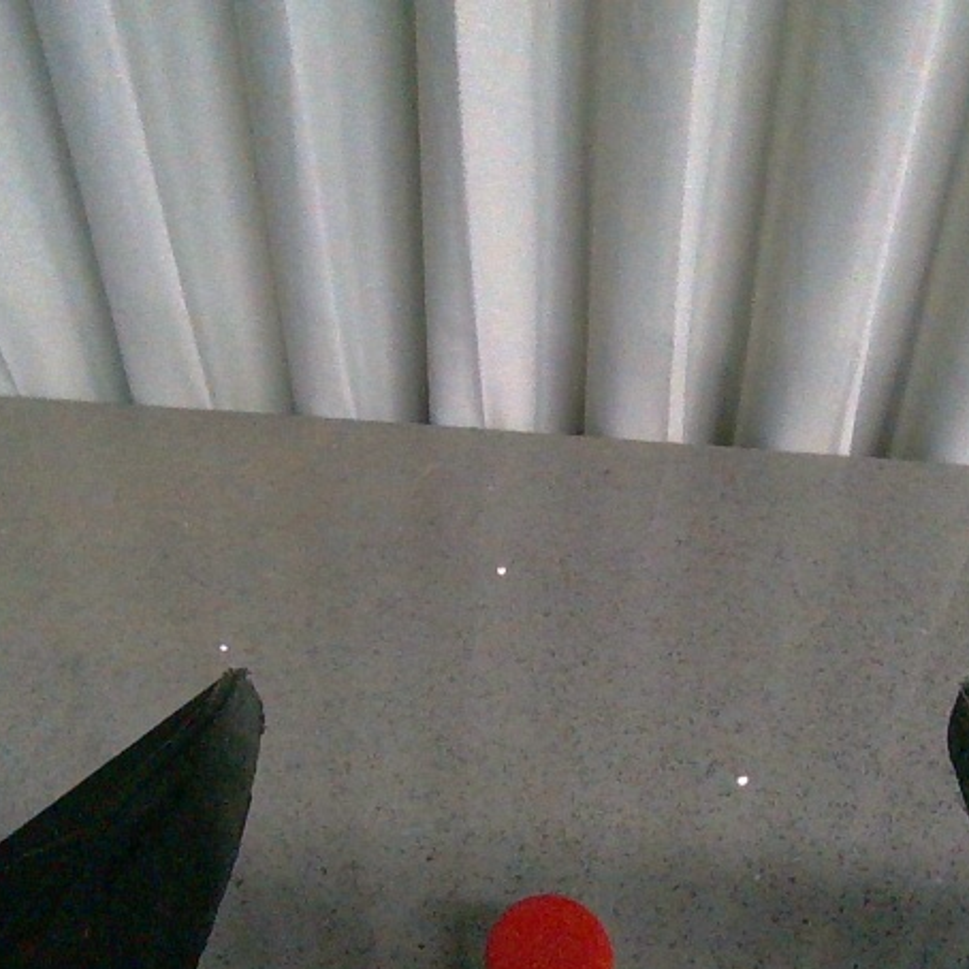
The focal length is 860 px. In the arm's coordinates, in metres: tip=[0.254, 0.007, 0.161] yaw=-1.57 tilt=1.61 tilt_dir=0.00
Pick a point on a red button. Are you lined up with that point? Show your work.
Red button: at (551, 957)
Where the gripper would land if lowered vertically: below the image
Offset right in the image ~ 0.005 m
Offset up in the image ~ 0.079 m
Image right, in the arm's axes = (cos(yaw), sin(yaw)) = (cos(-1.57), sin(-1.57)) = (0.001, -1.000)
Image up, in the arm's axes = (-sin(yaw), cos(yaw)) = (1.000, 0.001)
Move = offset right * image right + offset up * image up = 0.005 * (0.001, -1.000) + 0.079 * (1.000, 0.001) = (0.079, -0.005) m
New position = tip + move = (0.254, 0.007) + (0.079, -0.005) = (0.333, 0.002) m
Length of the move = sqrt(0.079**2 + (-0.005)**2) = 0.079 m
Lined up (within 0.02 m)? 0.079 >= 0.02, so no
